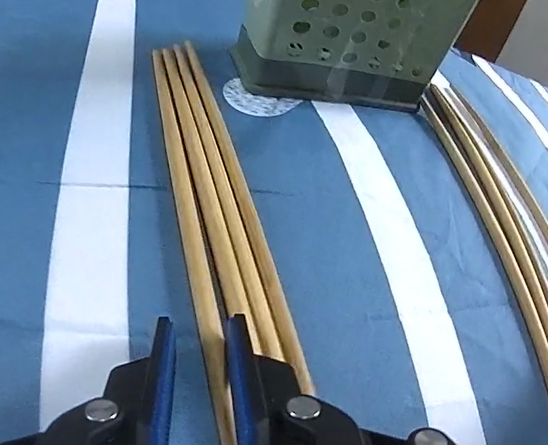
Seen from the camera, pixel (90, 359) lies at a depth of 11.3 centimeters.
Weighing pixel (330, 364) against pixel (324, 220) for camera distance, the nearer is pixel (330, 364).
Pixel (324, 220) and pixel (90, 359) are 11.0 centimeters apart.
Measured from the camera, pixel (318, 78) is 23.1 centimeters away.
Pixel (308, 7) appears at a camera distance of 19.2 centimeters.
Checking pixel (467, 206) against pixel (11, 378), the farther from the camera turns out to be pixel (467, 206).
